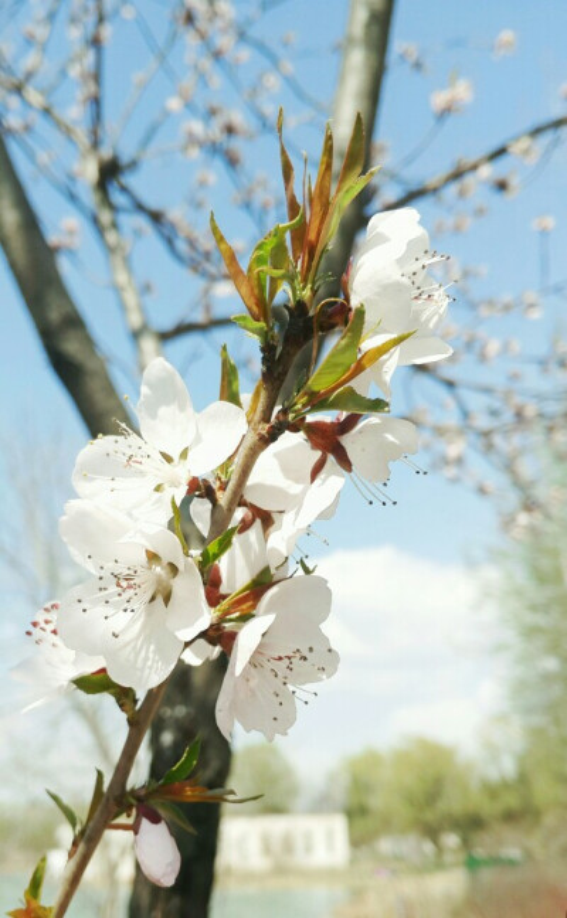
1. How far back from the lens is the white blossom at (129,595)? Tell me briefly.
Somewhere near 27.8 cm.
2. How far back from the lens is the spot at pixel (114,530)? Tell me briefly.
Somewhere near 26.7 cm.
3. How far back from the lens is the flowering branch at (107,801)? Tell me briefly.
Somewhere near 26.6 cm.
